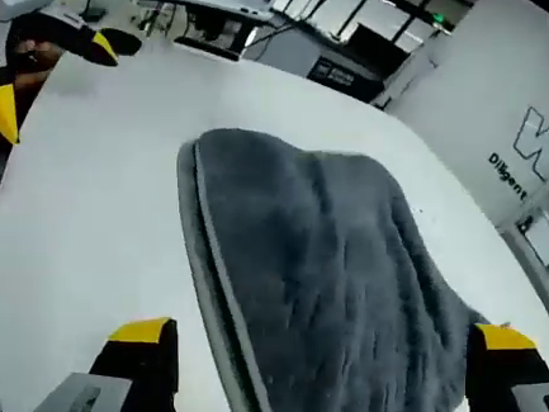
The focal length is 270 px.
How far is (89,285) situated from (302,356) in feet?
0.485

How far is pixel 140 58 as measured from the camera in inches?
14.01

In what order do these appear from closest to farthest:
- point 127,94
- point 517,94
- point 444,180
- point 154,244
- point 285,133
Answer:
point 154,244 → point 127,94 → point 285,133 → point 444,180 → point 517,94

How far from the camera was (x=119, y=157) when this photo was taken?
0.218 metres

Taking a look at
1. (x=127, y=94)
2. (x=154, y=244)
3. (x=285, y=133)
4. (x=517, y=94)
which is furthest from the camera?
(x=517, y=94)

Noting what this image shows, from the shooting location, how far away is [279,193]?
263mm

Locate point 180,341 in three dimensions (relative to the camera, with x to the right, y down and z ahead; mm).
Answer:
(-61, 83, 146)

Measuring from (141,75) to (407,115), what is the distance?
264.3 centimetres

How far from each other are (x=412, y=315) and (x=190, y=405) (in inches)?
8.52

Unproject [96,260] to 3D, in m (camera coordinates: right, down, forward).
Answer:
(-0.122, 0.036, 0.152)

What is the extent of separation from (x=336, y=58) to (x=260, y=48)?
3.207ft

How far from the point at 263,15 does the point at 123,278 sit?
0.447 meters

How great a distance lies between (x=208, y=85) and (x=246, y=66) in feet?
0.621

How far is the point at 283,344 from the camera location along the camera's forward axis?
0.536 feet

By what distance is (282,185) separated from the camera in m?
0.272

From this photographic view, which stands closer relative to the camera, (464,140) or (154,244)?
(154,244)

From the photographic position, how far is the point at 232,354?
151 millimetres

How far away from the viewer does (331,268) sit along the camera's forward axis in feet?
0.726

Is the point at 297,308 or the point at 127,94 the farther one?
the point at 127,94

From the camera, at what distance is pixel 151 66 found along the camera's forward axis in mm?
355

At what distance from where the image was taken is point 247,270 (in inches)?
7.68

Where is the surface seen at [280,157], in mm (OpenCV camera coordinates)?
(7, -54, 300)

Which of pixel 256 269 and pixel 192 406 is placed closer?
pixel 192 406
